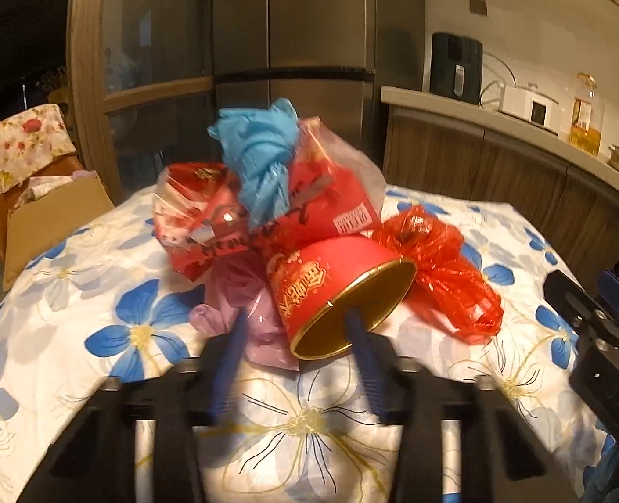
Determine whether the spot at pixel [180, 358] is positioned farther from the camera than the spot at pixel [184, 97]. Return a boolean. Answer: False
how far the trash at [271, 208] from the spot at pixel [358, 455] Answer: 0.139 m
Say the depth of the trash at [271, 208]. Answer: 0.137 m
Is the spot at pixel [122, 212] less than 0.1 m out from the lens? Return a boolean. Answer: False
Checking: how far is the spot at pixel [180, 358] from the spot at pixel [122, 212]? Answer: 0.274 m
